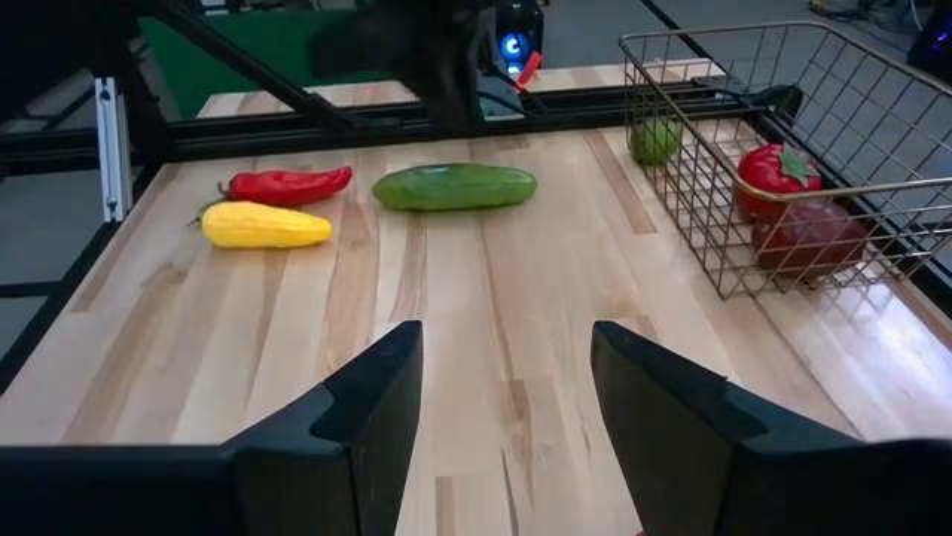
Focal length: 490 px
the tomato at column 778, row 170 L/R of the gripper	right
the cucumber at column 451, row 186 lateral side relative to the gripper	left
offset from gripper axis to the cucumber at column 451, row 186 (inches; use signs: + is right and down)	-1.3, 1.6
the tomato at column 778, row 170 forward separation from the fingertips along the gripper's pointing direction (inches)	12.9
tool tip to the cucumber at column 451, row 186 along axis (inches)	14.7
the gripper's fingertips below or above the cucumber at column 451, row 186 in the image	below
